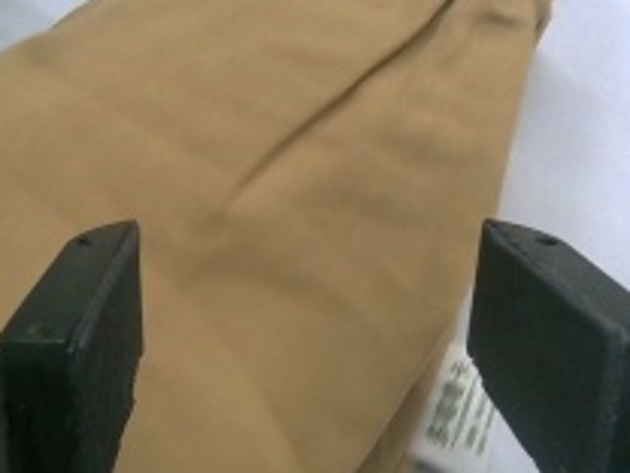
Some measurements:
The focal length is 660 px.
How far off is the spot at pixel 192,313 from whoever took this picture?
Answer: 14.3 centimetres
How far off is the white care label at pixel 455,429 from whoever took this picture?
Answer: 14.4 centimetres
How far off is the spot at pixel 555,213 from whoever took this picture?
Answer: 16.9 centimetres
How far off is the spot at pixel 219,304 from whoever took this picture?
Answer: 14.5 centimetres
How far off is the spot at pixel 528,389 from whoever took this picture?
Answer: 8.6 centimetres
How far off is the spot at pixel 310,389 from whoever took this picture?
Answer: 13.7 centimetres
